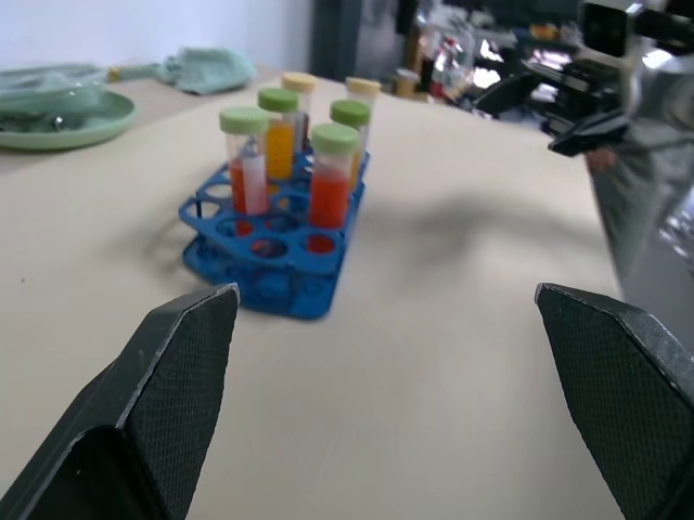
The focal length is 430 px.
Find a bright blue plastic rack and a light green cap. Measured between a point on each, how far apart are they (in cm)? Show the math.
Bright blue plastic rack: at (283, 278), depth ~ 32.0 cm
Light green cap: at (331, 138), depth ~ 30.1 cm
Offset across the image ~ 10.6 cm
Depth offset = 32.0 - 30.1 = 1.9 cm
Straight-line distance = sqrt(offset across the image**2 + depth offset**2) = sqrt(10.6**2 + 1.9**2) = 10.8 cm
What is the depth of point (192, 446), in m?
0.073
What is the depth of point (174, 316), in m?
0.074
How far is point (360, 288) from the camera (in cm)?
36.2
